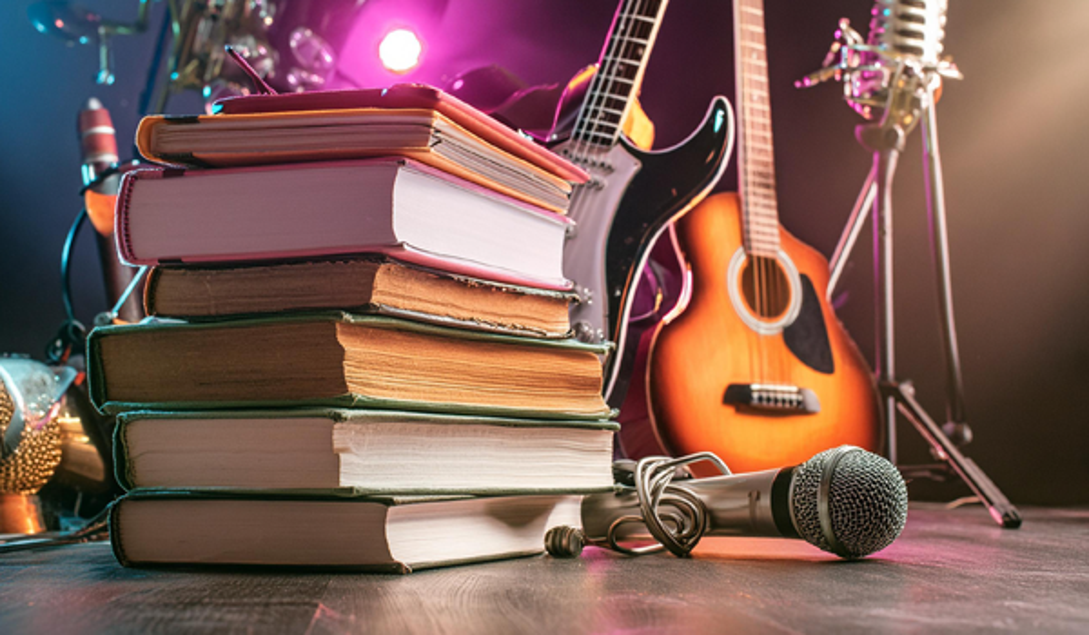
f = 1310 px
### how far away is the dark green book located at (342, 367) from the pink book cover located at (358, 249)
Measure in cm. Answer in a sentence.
It comes to 5.4 cm.

